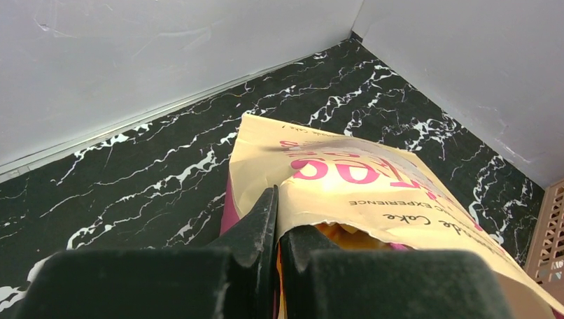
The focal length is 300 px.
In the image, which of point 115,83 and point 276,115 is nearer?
point 115,83

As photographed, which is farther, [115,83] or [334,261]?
[115,83]

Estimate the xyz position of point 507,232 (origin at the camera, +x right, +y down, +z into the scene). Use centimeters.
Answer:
(33.9, 11.0, 44.8)

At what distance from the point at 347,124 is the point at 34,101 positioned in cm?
42.2

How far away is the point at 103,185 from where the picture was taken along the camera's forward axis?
1.135ft

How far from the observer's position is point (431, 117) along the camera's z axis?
1.860 ft

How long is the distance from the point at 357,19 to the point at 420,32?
14.4 cm

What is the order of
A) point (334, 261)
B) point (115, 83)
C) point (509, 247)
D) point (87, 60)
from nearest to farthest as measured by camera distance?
point (334, 261) → point (87, 60) → point (115, 83) → point (509, 247)

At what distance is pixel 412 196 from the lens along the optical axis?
0.131 metres

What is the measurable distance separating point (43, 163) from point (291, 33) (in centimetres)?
43.3

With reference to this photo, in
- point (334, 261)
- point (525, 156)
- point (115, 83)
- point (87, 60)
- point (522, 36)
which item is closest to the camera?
point (334, 261)

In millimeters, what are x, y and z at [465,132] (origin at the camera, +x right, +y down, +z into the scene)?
(347, -51, 567)

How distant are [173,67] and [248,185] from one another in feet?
1.118

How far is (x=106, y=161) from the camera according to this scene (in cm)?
36.3

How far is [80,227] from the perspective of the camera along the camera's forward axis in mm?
314

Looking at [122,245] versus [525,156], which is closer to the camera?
[122,245]

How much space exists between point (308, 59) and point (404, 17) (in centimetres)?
21.3

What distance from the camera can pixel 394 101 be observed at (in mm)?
570

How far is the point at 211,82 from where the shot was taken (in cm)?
49.0

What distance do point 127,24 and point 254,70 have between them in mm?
222

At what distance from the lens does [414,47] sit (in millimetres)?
607

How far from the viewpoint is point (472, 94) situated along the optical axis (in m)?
0.568

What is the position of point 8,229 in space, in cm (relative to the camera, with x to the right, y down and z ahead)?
(-27.3, 7.0, 29.7)
